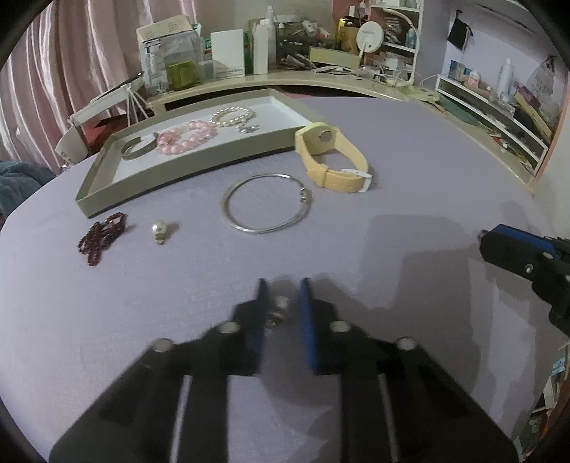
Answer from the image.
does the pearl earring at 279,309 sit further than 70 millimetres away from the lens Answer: yep
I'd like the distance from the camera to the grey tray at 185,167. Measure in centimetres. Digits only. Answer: 19.2
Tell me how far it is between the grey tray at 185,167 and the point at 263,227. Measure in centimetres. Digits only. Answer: 10.5
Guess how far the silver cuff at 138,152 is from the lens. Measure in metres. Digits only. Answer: 0.240
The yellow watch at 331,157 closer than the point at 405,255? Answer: nope
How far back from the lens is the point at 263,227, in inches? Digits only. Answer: 6.3
